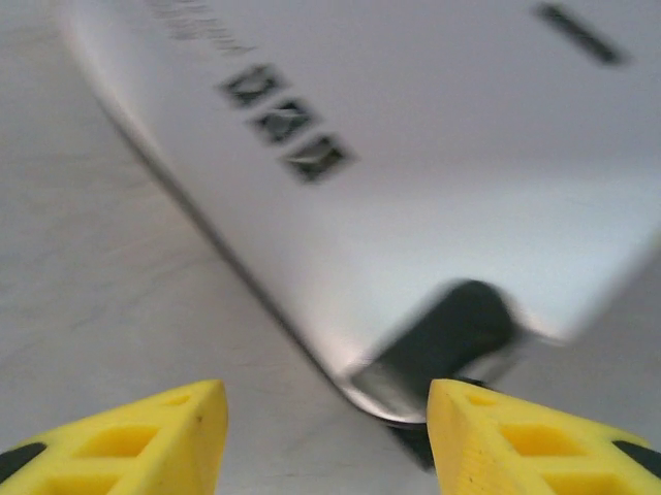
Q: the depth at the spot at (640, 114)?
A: 0.215 m
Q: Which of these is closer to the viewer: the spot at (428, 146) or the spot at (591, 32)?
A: the spot at (428, 146)
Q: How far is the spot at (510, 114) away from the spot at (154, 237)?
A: 0.338 m
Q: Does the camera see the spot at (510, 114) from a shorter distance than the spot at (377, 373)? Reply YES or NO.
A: NO
